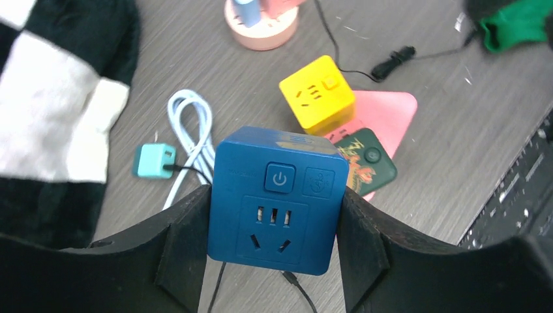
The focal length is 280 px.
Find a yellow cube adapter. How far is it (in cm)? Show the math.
Location: (315, 89)
Endpoints: (302, 68), (337, 126)
Size in the image = √((337 − 302)² + (126 − 68)²) = 68 px
Physical size ≈ 7.2 cm
Distance from the camera = focal length × physical size / size in the image = 280 × 7.2 / 68 = 29.6 cm
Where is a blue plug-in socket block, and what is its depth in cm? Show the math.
Location: (250, 17)
Endpoints: (237, 14), (260, 12)
Size in the image = √((260 − 237)² + (14 − 12)²) = 23 px
Physical size ≈ 3.0 cm
Distance from the camera = focal length × physical size / size in the image = 280 × 3.0 / 23 = 36.5 cm
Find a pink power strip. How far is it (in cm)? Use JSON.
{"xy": [387, 109], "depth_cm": 31.7}
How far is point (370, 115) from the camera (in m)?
0.321
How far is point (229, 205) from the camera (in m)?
0.125
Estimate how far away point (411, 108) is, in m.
0.311
